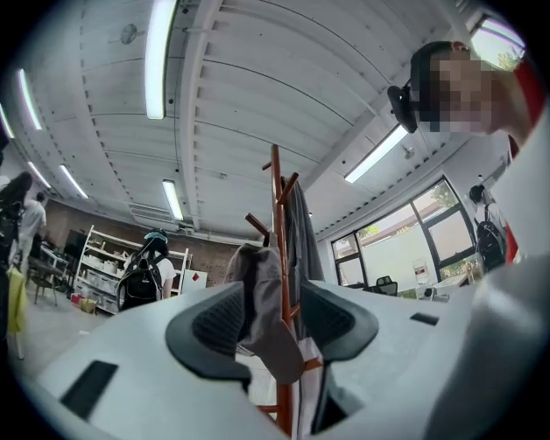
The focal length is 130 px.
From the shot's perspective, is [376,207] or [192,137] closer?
[192,137]

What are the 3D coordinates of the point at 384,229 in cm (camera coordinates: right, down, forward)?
(281.3, 25.0, 281.2)

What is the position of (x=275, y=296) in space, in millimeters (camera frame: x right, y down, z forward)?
(1, 127, 202)

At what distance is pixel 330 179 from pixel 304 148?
0.854 m

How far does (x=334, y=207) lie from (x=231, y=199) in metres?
2.443

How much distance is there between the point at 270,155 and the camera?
6.016 feet

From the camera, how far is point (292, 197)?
1.410 ft

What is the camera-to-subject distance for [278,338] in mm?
165

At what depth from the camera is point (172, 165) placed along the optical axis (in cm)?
182.2

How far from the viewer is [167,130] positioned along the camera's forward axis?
4.239ft

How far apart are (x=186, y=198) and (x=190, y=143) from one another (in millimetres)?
1515

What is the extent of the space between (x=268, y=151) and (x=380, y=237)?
336.4 cm

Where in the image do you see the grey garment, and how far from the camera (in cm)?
(262, 296), 20.3 cm

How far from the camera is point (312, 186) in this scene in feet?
7.103

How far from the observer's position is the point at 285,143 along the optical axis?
1.672 meters

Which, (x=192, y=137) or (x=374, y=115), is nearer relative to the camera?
(x=374, y=115)

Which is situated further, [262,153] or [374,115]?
[262,153]

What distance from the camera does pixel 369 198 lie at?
2.773 meters
